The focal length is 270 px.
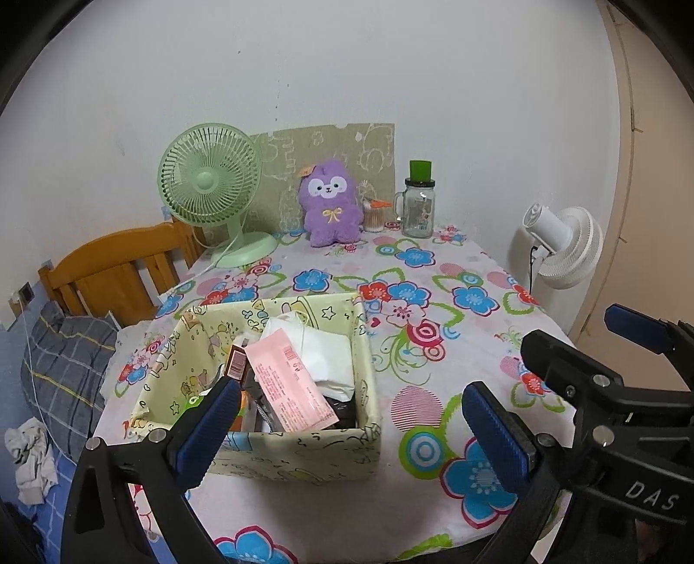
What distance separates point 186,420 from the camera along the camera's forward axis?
0.073 m

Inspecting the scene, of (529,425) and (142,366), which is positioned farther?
(142,366)

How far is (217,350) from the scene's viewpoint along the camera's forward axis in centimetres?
29.1

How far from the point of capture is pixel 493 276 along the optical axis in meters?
0.464

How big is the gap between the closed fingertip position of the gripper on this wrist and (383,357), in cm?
20.0

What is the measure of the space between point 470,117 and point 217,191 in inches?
26.94

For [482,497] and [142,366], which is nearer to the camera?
[482,497]

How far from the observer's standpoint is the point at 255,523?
162 millimetres

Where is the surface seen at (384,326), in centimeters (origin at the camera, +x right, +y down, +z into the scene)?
(4.9, 3.3, 36.9)

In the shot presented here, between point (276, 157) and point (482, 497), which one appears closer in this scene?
point (482, 497)

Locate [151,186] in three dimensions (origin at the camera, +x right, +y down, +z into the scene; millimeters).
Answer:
(-578, -341, 563)

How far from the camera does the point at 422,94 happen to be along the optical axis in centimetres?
52.9

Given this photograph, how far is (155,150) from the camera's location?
0.509 meters

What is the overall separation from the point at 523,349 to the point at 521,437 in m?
0.048

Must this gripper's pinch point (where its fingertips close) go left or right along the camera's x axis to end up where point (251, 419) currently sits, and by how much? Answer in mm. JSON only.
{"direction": "left", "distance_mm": 87}

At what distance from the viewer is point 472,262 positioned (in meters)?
0.513

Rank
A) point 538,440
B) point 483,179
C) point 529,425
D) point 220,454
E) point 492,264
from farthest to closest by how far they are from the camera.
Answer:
point 483,179, point 492,264, point 529,425, point 220,454, point 538,440

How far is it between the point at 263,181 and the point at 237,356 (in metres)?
0.564

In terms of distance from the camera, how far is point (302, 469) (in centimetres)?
17.4

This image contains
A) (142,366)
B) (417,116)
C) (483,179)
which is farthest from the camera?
(483,179)

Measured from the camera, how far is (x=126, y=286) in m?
0.689

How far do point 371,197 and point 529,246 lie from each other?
0.637 meters

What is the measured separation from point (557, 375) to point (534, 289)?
44.56 inches

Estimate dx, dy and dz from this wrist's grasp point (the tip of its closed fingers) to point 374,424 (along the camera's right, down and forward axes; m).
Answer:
(0.015, 0.039, 0.019)

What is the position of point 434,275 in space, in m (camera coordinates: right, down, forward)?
(0.157, -0.051, 0.475)

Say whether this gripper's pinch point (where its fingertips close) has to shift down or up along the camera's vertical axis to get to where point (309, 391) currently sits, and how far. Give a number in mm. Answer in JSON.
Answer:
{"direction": "down", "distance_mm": 32}

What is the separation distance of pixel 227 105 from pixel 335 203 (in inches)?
16.07
